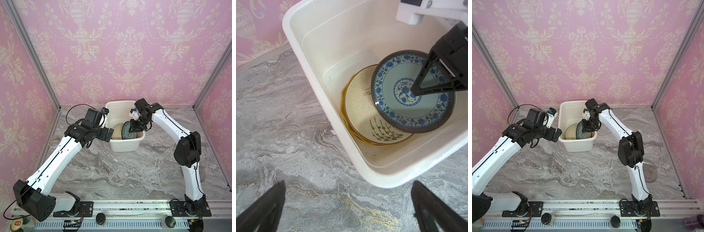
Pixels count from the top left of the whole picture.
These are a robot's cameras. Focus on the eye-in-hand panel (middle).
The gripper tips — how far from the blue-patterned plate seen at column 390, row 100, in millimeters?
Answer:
191 mm
